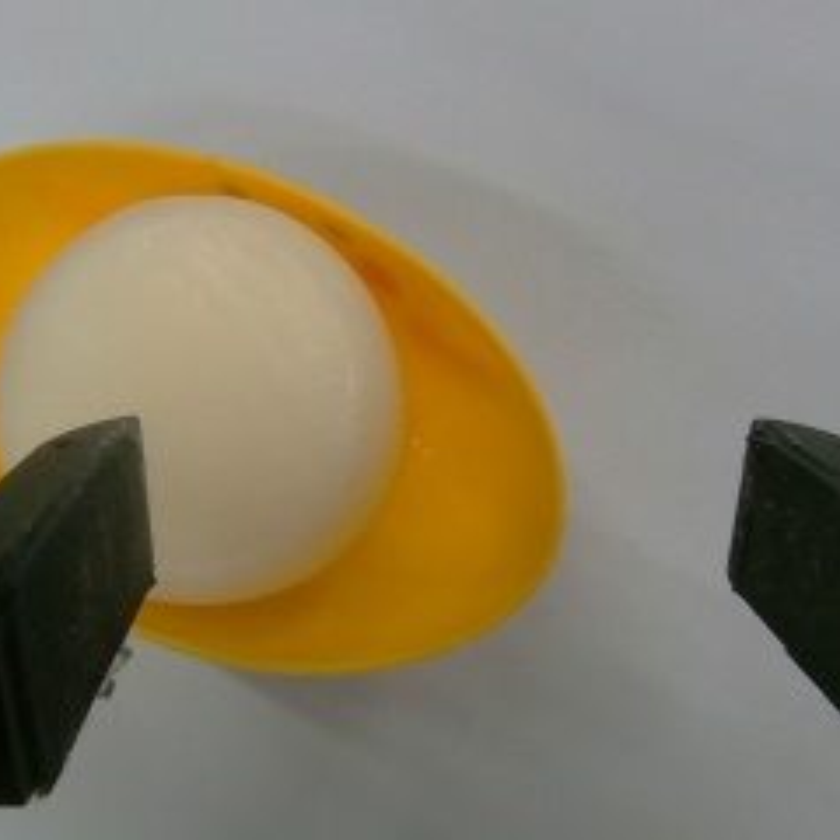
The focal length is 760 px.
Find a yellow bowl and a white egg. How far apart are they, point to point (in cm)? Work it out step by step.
Yellow bowl: at (463, 526), depth ≈ 13.2 cm
White egg: at (201, 397), depth ≈ 11.3 cm
Offset in the image plane ≈ 4.6 cm
Depth offset = 13.2 - 11.3 = 1.9 cm
Straight-line distance = sqrt(offset in the image plane^2 + depth offset^2) = sqrt(4.6^2 + 1.9^2) = 5.0 cm
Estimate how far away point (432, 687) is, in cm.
16.2
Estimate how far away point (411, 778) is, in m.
0.160
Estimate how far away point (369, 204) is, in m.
0.180
